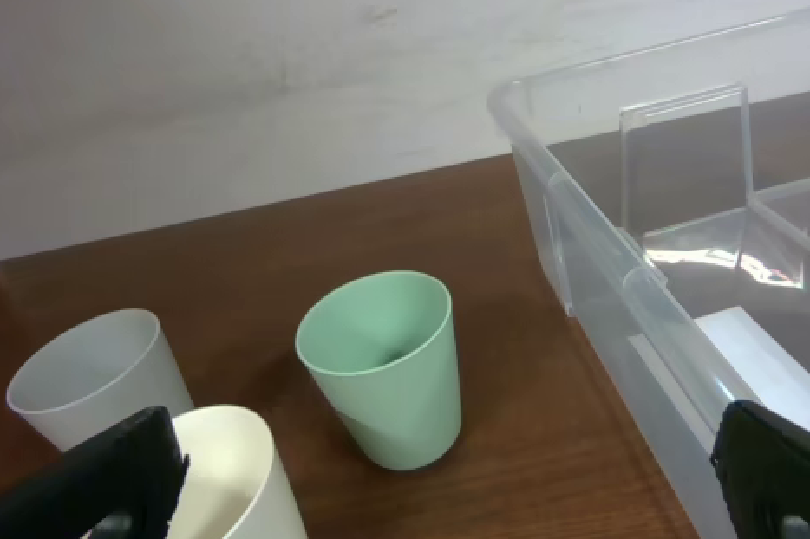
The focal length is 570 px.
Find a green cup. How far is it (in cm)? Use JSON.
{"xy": [373, 340], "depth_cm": 31.9}
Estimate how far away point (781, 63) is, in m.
0.40
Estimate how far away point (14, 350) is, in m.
0.48
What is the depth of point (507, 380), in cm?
33.8
